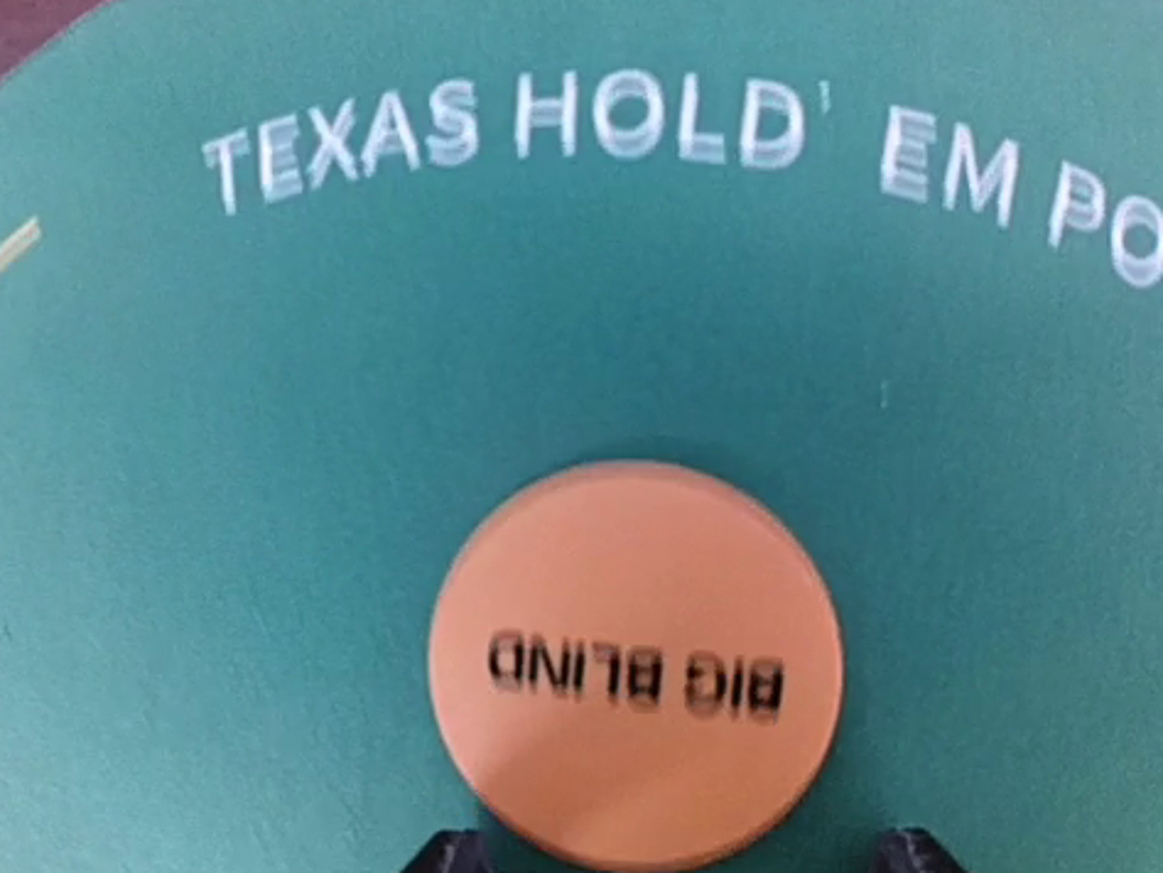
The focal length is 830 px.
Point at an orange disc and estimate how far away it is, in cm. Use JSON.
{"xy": [641, 678], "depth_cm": 9.5}
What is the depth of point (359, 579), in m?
0.100
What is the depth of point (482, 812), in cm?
9.7
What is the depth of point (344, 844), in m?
0.097
